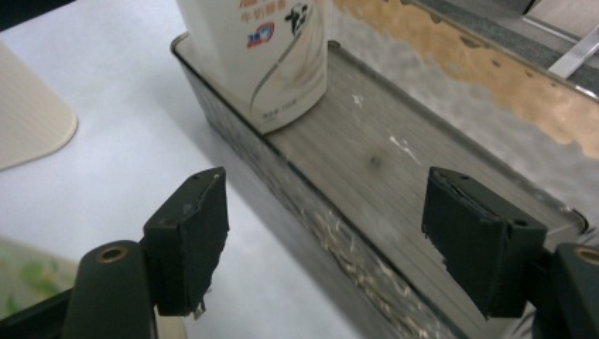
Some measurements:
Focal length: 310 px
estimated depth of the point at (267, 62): 19.1 cm
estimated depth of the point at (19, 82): 21.7 cm
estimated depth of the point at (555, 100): 17.9 cm
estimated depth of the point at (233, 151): 24.7 cm
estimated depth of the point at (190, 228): 7.1 cm
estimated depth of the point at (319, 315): 18.5 cm
